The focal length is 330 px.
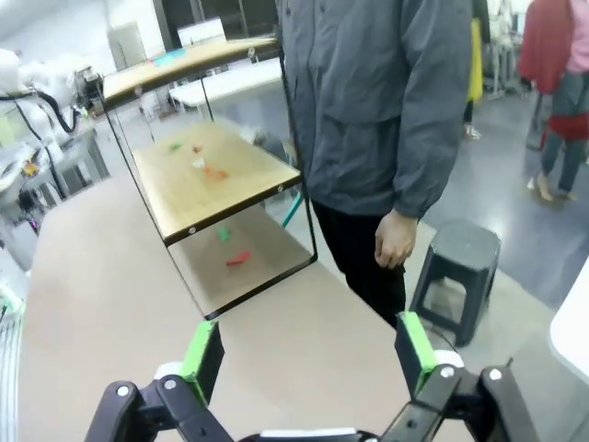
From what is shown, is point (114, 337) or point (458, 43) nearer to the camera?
point (458, 43)

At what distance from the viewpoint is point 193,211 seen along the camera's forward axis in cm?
42.3

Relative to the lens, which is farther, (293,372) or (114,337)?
(114,337)

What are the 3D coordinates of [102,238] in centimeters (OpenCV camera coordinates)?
(-47.3, 2.6, 72.1)

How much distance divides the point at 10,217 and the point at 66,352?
2304mm

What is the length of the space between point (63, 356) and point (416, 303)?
48.40 inches

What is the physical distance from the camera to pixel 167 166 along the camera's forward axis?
56.6 centimetres

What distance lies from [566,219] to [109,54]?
6.808 m

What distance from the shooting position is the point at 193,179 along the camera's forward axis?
1.648 ft

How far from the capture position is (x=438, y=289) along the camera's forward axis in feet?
4.543

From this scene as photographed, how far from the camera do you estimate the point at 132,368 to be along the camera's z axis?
0.424 metres

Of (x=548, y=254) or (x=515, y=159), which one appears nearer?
(x=548, y=254)

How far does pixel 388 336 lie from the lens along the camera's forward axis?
1.347 ft

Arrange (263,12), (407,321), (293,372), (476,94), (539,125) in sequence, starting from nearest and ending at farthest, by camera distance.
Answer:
(407,321) → (293,372) → (539,125) → (476,94) → (263,12)

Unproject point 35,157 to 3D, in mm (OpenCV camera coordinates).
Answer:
(-2021, -548, 1973)

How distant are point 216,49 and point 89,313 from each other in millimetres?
507

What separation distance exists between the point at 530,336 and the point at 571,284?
454 millimetres

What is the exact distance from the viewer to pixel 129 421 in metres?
0.078

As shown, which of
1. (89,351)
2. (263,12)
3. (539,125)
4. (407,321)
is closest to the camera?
(407,321)

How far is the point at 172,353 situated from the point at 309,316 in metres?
0.210

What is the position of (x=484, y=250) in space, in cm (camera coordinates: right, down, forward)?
(69.7, 8.3, 108.1)

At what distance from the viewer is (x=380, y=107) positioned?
0.537m

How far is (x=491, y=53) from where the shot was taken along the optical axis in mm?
3518
